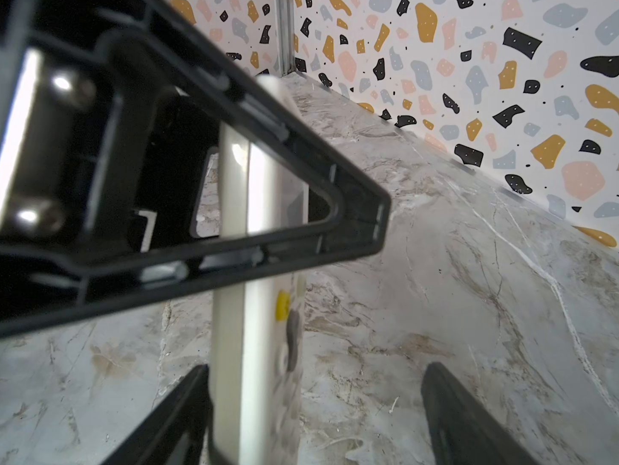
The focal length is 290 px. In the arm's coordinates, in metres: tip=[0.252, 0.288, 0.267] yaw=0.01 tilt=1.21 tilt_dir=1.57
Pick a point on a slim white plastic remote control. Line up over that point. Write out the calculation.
Slim white plastic remote control: at (257, 321)
Where the gripper would land: (309, 457)
Gap right in the image ≈ -0.014 m
Gap up in the image ≈ 0.002 m
Image right, in the arm's axes = (cos(yaw), sin(yaw)) = (cos(0.01), sin(0.01)) = (1.000, 0.010)
Image up, in the arm's axes = (-sin(yaw), cos(yaw)) = (-0.010, 1.000)
Move = gap right × image right + gap up × image up = -0.014 × (1.000, 0.010) + 0.002 × (-0.010, 1.000) = (-0.014, 0.002) m
New position = tip + move = (0.252, 0.288) + (-0.014, 0.002) = (0.238, 0.290) m
Length of the move = √((-0.014)² + 0.002²) = 0.014 m
Already lined up (within 0.02 m)? 0.014 < 0.02, so yes
